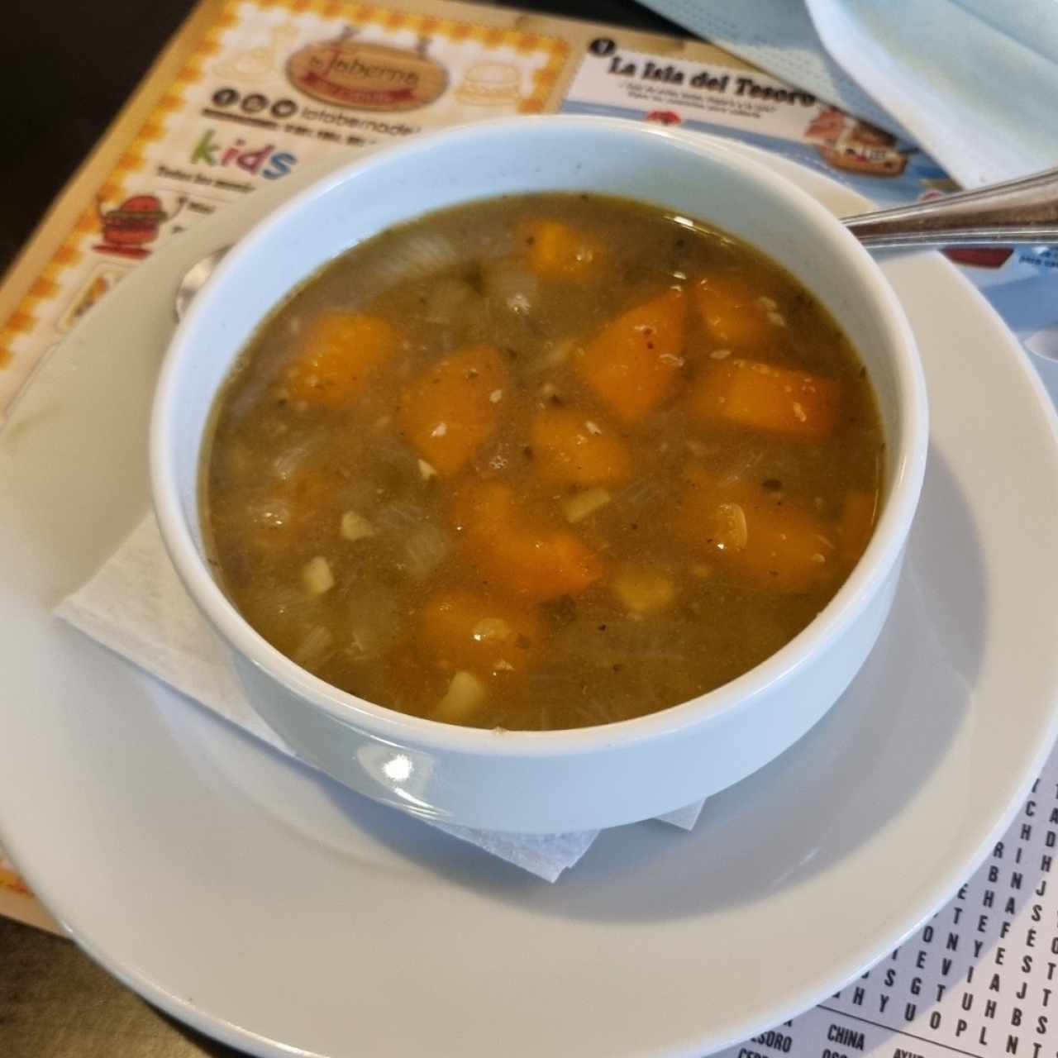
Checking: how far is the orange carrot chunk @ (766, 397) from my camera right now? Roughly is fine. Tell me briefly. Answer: Depth: 338 mm.
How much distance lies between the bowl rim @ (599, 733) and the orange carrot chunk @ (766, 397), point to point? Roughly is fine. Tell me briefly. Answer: Roughly 95 mm.
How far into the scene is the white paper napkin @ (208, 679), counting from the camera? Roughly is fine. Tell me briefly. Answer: Its depth is about 327 mm.
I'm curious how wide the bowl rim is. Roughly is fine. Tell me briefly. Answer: Looks like 131 mm.
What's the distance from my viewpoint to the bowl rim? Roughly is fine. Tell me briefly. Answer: I'd say 272 mm.
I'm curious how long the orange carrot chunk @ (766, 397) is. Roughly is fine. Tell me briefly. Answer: My estimate is 29 mm.
